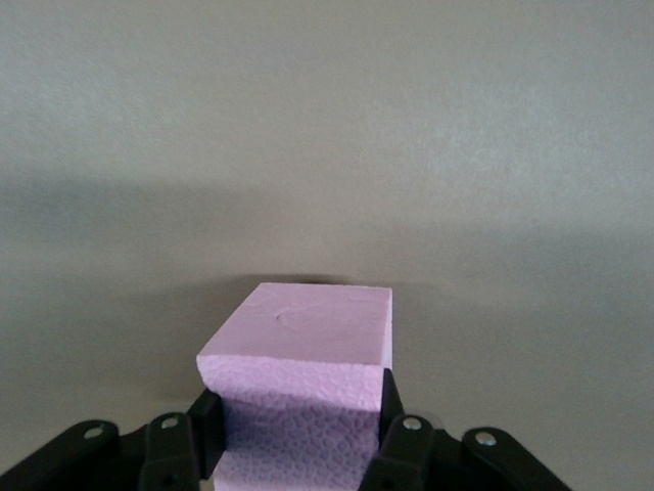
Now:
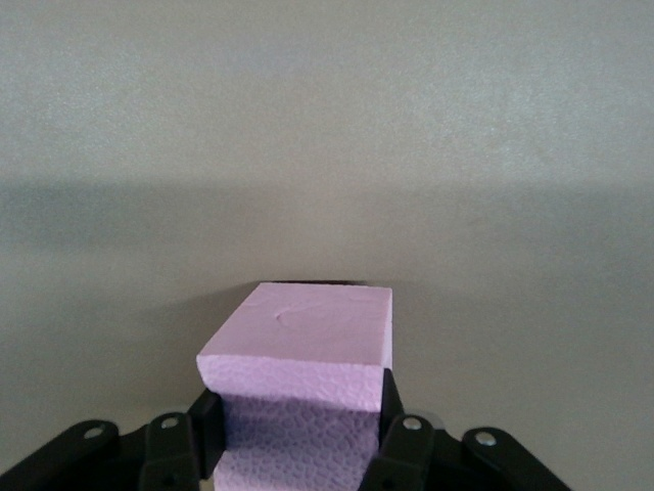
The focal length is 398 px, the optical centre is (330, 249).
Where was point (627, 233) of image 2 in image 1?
[604, 297]
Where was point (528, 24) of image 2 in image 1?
[532, 114]
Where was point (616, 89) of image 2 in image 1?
[602, 175]
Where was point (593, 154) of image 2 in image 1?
[579, 227]
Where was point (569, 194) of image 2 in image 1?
[556, 259]
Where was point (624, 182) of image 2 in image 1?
[604, 253]
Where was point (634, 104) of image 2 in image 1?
[615, 189]
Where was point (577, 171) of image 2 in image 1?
[565, 240]
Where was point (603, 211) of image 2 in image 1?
[584, 276]
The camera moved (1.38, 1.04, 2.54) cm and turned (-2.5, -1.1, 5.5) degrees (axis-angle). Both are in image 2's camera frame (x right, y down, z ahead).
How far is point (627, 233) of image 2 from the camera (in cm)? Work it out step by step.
In image 1: (604, 297)
Lens distortion: small
Without the rotation = (604, 297) rotated by (2.5, 1.1, -5.5) degrees = (617, 253)
Disparity in y = 253 - 233 = 20 px
Pixels from centre = 253 - 249 = 4 px
Depth = (focal length * move down - pixels from centre * move ahead) / disparity = (398 * 1.04 - 4 * 2.54) / 20 = (413.92 - 10.16) / 20 = 403.76 / 20 = 20.2 cm
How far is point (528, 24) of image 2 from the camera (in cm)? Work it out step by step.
In image 1: (532, 114)
Lens distortion: small
Without the rotation = (532, 114) rotated by (2.5, 1.1, -5.5) degrees = (530, 73)
Disparity in y = 73 - 24 = 49 px
Pixels from centre = 73 - 249 = -176 px
Depth = (focal length * move down - pixels from centre * move ahead) / disparity = (398 * 1.04 - (-176) * 2.54) / 49 = (413.92 - (-447.04)) / 49 = 860.96 / 49 = 17.6 cm
